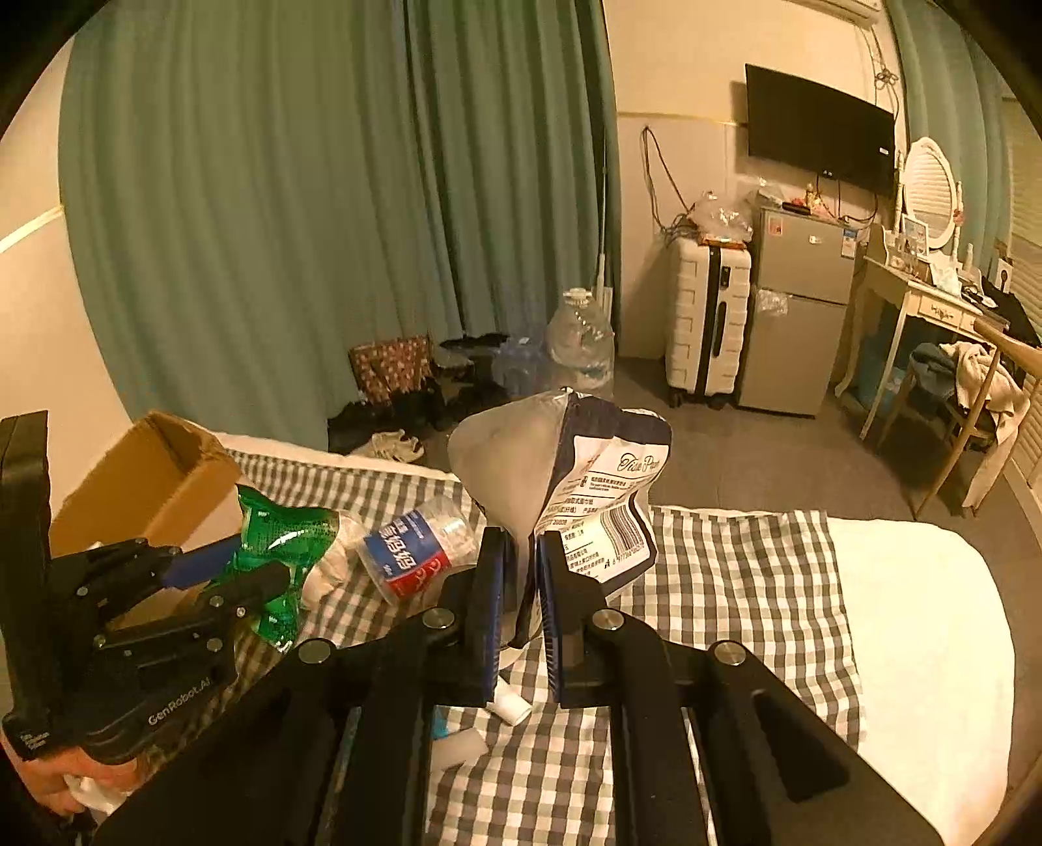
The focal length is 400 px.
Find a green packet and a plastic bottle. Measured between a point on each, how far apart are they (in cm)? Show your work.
Green packet: at (277, 533), depth ~ 16.9 cm
Plastic bottle: at (432, 539), depth ~ 28.7 cm
Offset in the image plane ~ 6.2 cm
Depth offset = 28.7 - 16.9 = 11.8 cm
Straight-line distance = sqrt(offset in the image plane**2 + depth offset**2) = sqrt(6.2**2 + 11.8**2) = 13.3 cm
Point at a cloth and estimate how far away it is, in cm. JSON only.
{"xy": [757, 580], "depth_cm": 25.9}
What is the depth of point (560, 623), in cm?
8.2
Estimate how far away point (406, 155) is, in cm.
143.5
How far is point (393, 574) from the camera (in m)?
0.270
